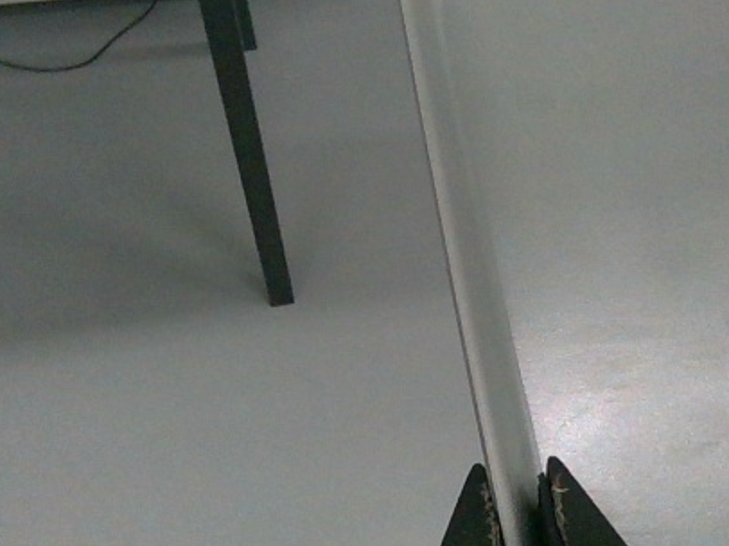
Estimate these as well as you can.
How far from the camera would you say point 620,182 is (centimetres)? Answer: ~12.5 centimetres.
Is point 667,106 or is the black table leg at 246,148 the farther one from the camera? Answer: The black table leg at 246,148.
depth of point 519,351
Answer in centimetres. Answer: ~10.9 centimetres.
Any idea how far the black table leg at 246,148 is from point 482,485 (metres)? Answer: ~0.898 metres.
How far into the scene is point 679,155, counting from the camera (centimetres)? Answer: ~12.8 centimetres.
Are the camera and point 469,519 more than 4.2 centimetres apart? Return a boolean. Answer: True
